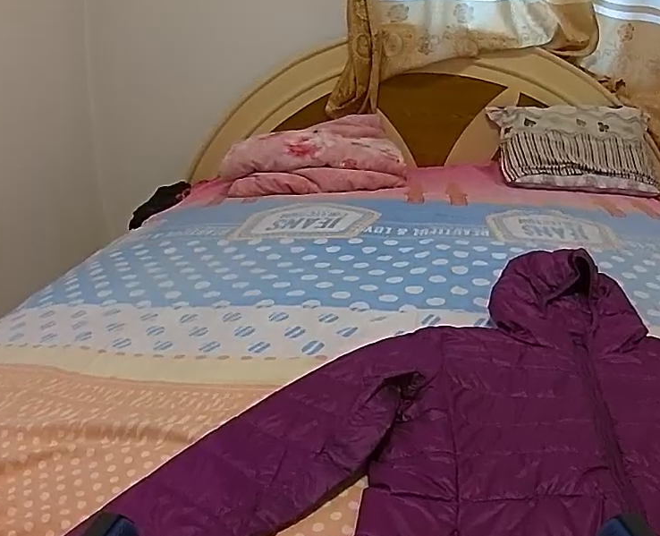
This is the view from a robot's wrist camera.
Give the pixel coordinates of the bed. Answer: column 48, row 475
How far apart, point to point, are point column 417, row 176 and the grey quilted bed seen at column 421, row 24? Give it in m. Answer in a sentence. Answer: I can't tell, because I don't see any grey quilted bed.
Estimate how far the striped pillow seen at column 576, row 148 lies from point column 453, row 359 in the physical scene. Give it in m. Answer in a sentence. Answer: The Euclidean distance from point column 453, row 359 to the striped pillow seen at column 576, row 148 measures 1.29 m.
Point column 571, row 212 and the folded pink blanket: which one is nearer to the camera? Answer in a sentence. Answer: Measured from the camera, the closer of point column 571, row 212 and the folded pink blanket is point column 571, row 212.
How do point column 522, row 219 and the purple hooded puffer jacket seen at column 540, row 511 compare, which is closer to the camera? Answer in a sentence. Answer: When point column 522, row 219 and the purple hooded puffer jacket seen at column 540, row 511 are compared by distance to the camera, the closer is the purple hooded puffer jacket seen at column 540, row 511.
